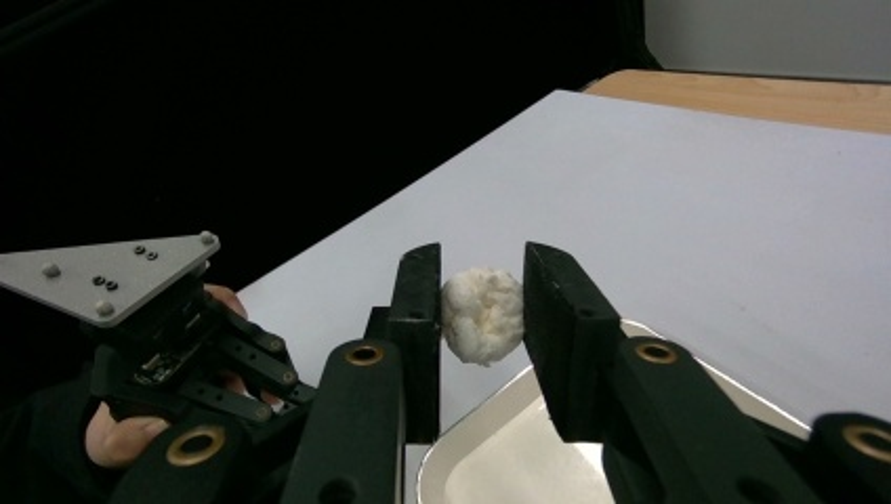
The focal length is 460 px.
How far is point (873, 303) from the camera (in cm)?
22.3
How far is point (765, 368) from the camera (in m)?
0.221
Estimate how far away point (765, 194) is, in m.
0.307
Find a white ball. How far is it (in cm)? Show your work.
Pixel: (482, 316)
Endpoints: (483, 267), (483, 366)
Size in pixels = 366 - 267 = 99 px
Actual size ≈ 2.1 cm
Distance from the camera = focal length * actual size / size in pixels = 460 * 2.1 / 99 = 9.8 cm
